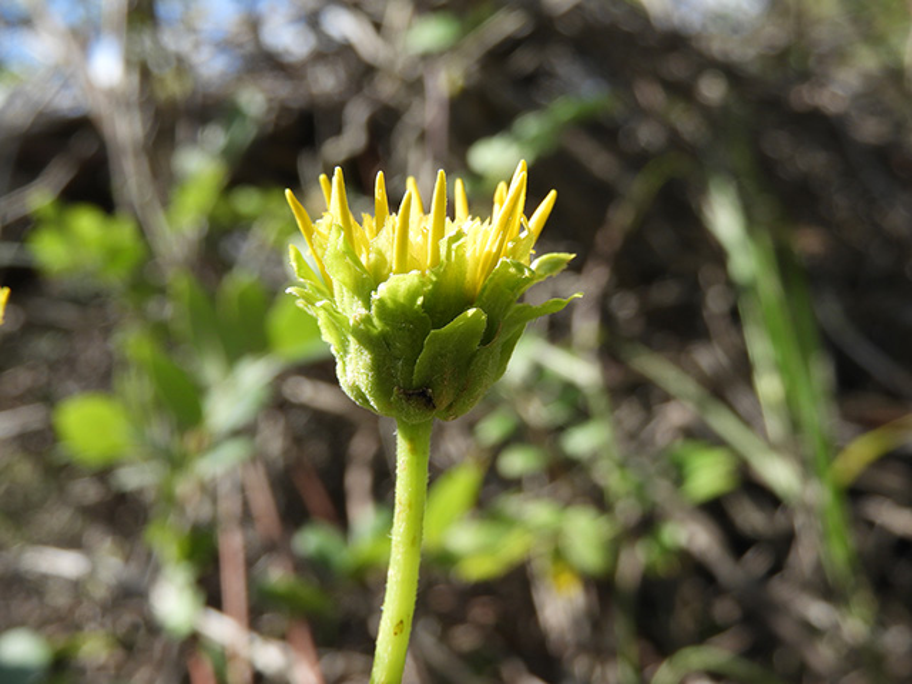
(1) Looking at this photo, what's the depth of the green leaf at <86, 244> (cm)? Return JSON.
Solution: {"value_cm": 22.0}
(2) What's the green leaf at <86, 244>'s width (cm)? Return JSON.
Solution: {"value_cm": 1.2}
(3) What's the grasp width for the flower head (cm)? Return JSON.
Solution: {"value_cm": 2.1}
(4) depth of the flower head
(Unit: cm) Return JSON.
Solution: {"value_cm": 10.7}
